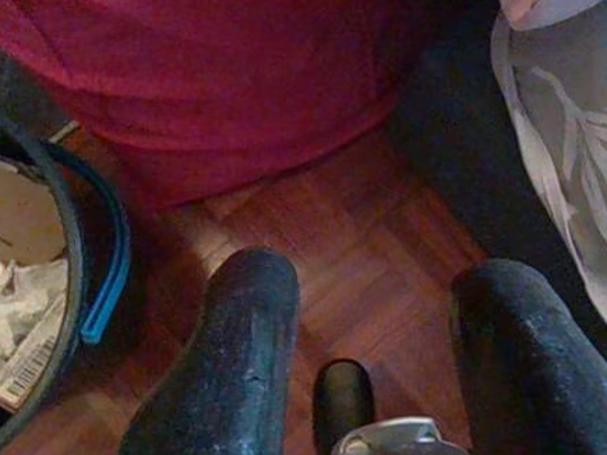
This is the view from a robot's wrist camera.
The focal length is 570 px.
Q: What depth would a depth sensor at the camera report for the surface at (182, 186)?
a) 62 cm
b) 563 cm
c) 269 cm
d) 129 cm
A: a
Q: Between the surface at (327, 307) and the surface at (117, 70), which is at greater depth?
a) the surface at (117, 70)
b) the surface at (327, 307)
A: b
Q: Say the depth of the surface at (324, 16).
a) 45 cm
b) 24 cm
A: a
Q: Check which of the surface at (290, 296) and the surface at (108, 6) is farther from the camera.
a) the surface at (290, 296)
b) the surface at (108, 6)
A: b
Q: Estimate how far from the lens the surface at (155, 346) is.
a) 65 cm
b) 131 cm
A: a
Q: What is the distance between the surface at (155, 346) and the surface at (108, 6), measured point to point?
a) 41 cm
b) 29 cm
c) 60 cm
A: a
